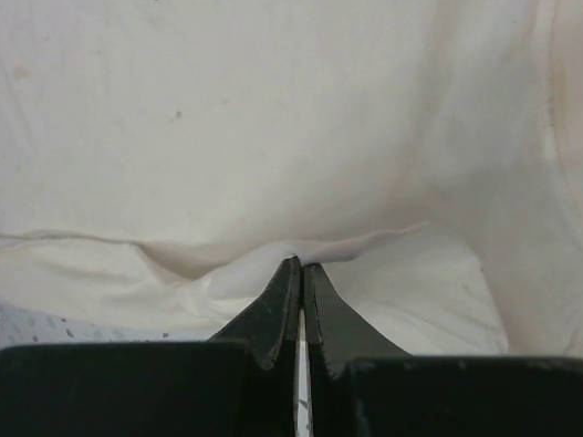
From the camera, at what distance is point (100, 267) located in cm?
40.0

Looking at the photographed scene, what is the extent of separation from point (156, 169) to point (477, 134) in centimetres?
23.0

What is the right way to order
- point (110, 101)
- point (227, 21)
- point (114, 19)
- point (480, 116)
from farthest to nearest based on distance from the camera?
point (110, 101) → point (114, 19) → point (227, 21) → point (480, 116)

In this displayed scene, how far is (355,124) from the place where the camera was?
0.26 m

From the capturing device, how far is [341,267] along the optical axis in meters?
0.26

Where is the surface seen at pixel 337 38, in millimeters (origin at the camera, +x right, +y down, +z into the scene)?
(27, -103, 246)

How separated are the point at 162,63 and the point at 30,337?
0.38 metres

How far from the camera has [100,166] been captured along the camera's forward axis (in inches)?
14.28

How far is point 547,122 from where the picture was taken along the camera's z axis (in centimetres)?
21.4

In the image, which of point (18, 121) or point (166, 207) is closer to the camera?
point (166, 207)

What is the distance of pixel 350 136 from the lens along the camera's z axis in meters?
0.26

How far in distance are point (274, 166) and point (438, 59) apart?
12.1 cm

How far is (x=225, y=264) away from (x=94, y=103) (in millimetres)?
162

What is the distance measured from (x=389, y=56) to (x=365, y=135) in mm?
46

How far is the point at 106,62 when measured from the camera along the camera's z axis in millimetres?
324

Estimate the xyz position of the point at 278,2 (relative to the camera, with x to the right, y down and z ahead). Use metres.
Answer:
(-0.008, -0.127, 0.254)

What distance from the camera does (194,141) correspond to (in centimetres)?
31.3

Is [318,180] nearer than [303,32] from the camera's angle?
No

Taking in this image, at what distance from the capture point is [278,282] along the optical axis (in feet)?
0.39

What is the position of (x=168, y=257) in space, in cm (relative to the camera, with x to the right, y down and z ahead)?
(-10.1, 3.2, 36.3)

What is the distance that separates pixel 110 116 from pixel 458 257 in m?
0.27

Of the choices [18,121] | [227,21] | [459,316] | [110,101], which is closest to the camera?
[459,316]

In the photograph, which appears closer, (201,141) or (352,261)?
(352,261)
